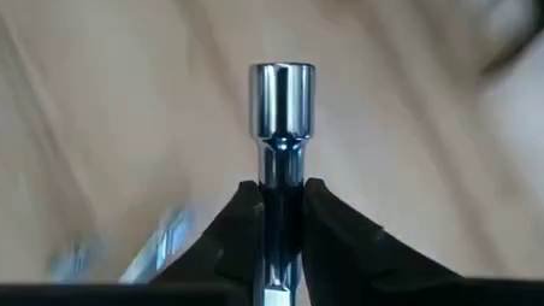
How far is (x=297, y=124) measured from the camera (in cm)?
9.7

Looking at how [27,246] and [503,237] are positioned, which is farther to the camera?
[503,237]

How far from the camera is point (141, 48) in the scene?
8.71 inches

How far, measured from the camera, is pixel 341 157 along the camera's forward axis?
256mm

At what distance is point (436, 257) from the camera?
0.893ft

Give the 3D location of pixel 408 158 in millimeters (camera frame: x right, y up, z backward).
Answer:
(92, -3, -273)

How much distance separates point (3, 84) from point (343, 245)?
0.206 m

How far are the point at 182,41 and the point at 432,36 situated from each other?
0.596 feet

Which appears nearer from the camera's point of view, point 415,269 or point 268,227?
point 415,269

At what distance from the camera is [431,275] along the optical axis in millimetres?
63

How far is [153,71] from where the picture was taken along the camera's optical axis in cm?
22.2

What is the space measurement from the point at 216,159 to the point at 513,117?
0.753 feet

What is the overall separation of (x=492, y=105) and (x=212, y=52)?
21.2cm

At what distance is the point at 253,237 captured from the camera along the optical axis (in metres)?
0.074

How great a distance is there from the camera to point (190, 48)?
9.09 inches

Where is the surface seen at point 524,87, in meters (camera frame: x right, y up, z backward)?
(0.193, 0.051, -0.313)

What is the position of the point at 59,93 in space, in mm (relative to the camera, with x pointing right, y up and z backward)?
(-117, 33, -205)

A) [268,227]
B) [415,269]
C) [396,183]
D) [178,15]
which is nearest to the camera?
[415,269]

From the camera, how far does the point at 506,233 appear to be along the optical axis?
0.961ft

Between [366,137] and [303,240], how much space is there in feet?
0.575

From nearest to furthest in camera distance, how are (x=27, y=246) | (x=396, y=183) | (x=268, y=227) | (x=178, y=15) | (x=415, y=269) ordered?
(x=415, y=269), (x=268, y=227), (x=27, y=246), (x=178, y=15), (x=396, y=183)

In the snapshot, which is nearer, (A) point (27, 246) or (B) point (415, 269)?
(B) point (415, 269)

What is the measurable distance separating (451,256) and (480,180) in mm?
59
